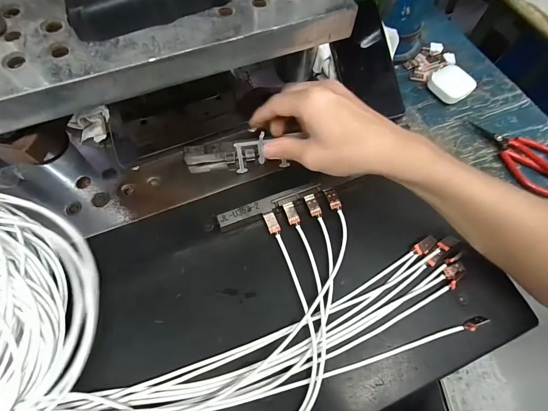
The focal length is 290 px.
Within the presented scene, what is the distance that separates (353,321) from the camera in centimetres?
27.9

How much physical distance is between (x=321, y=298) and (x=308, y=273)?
0.088 ft

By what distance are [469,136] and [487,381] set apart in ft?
2.917

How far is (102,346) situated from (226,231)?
15.4cm

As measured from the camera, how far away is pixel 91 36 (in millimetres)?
182

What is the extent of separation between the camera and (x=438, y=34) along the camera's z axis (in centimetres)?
45.2

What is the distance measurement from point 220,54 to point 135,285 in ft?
0.773

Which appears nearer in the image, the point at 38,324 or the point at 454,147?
the point at 38,324

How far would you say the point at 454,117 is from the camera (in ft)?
1.285

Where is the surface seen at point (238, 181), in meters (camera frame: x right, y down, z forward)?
(-0.042, -0.029, 0.347)

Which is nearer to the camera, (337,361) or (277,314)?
(337,361)

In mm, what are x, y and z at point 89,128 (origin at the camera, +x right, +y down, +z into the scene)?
(-229, -95, 365)

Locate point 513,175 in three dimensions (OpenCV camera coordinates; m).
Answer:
(0.287, -0.036, 0.353)

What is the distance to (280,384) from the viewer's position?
253mm

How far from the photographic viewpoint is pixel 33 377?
0.774 feet

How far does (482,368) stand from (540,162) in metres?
0.852

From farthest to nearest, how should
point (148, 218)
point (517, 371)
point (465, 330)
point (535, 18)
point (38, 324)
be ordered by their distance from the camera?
1. point (517, 371)
2. point (535, 18)
3. point (148, 218)
4. point (465, 330)
5. point (38, 324)

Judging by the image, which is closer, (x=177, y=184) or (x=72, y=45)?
(x=72, y=45)

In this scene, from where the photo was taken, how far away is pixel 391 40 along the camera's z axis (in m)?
0.402

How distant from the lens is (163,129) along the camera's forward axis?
34.8 cm

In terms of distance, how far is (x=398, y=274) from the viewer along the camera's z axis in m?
0.300

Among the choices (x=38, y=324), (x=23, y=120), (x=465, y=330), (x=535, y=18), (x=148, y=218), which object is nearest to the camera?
(x=23, y=120)

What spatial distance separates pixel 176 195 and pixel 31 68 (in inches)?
7.09
